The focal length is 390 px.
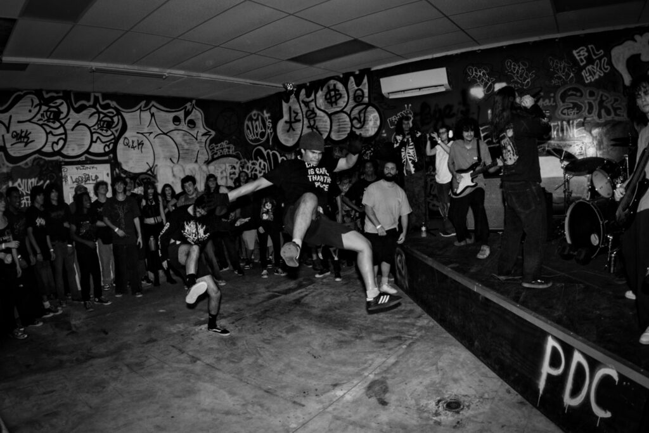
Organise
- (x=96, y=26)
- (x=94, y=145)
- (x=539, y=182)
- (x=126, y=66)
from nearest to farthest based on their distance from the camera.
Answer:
(x=539, y=182) → (x=96, y=26) → (x=126, y=66) → (x=94, y=145)

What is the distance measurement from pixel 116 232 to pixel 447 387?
20.2ft

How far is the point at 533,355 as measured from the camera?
10.3ft

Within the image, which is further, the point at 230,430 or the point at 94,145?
the point at 94,145

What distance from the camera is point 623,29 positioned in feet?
22.0

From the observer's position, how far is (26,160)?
8383 mm

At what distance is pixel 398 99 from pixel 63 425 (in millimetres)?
8080

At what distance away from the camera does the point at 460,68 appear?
800cm

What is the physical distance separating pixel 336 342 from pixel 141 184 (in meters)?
7.60

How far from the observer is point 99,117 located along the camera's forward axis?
9406 millimetres

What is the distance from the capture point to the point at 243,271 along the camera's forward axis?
8.46 metres

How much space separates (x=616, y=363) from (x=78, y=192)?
949 cm

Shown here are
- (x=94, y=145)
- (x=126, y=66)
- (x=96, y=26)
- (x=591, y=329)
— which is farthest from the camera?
(x=94, y=145)

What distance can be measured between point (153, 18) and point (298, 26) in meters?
2.08

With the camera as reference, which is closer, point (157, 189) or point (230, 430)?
point (230, 430)

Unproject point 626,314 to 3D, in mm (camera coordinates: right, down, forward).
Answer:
(2541, 821, 3242)

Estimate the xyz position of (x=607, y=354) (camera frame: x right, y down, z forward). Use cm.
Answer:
(179, 87, 244)

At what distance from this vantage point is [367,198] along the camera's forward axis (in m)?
5.84

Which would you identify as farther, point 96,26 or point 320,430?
point 96,26

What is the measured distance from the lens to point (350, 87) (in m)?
9.32

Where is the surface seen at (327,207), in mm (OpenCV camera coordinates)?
(34, -105, 4574)

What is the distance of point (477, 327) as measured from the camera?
402 centimetres

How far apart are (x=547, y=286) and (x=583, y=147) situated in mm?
4533
